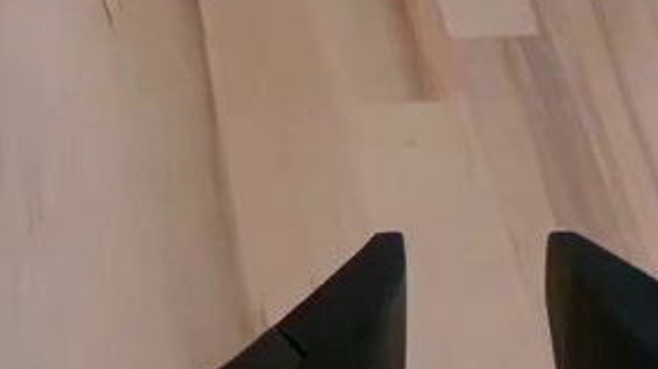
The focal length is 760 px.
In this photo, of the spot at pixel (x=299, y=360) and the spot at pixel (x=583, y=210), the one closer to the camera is the spot at pixel (x=299, y=360).
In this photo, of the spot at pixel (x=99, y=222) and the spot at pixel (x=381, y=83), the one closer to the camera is the spot at pixel (x=99, y=222).
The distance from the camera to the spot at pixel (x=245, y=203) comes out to 252 millimetres.
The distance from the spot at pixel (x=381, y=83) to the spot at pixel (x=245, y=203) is 69 millimetres.
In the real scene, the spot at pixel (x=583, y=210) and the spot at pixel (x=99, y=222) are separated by 167 millimetres, point to point.
